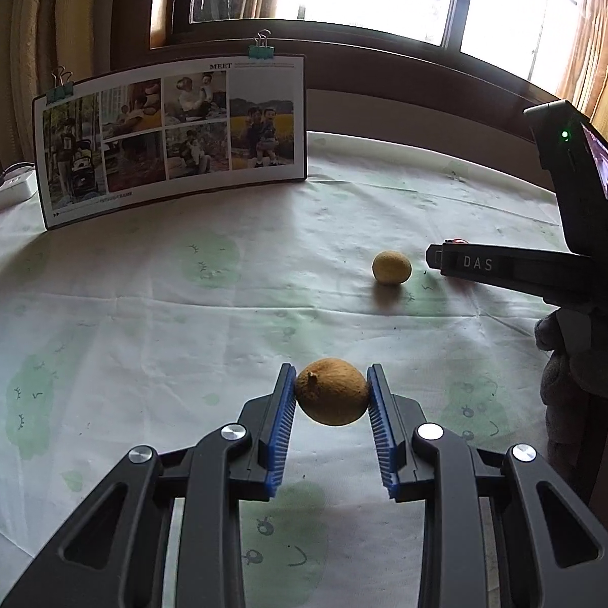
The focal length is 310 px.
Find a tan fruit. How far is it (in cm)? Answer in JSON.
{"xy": [331, 390], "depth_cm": 10.7}
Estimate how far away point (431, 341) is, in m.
0.188
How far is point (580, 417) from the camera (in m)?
0.111
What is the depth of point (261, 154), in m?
0.290
